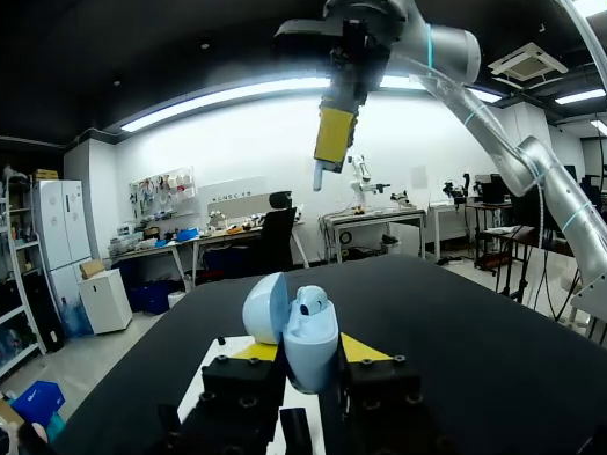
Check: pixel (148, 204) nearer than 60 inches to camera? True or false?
False
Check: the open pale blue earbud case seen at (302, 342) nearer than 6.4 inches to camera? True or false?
True
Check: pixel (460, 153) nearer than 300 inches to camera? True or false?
True
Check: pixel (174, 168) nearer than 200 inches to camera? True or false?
True
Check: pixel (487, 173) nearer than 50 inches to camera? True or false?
False
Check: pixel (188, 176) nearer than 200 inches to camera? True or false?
True
